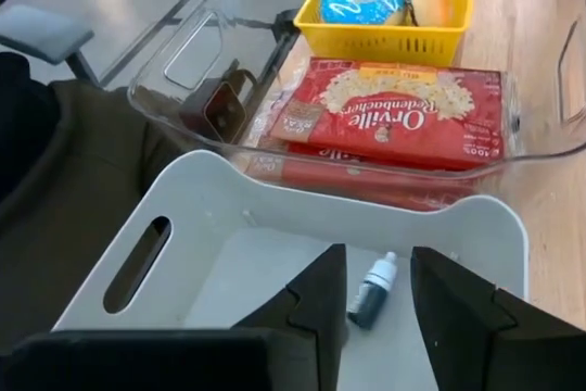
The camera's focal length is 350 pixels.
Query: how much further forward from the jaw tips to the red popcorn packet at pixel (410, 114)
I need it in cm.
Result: Roughly 15.4 cm.
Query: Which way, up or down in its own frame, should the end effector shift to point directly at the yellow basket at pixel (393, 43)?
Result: Up.
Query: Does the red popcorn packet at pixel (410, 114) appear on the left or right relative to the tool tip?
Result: Right.
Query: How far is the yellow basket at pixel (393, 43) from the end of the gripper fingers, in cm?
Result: Roughly 24.8 cm.
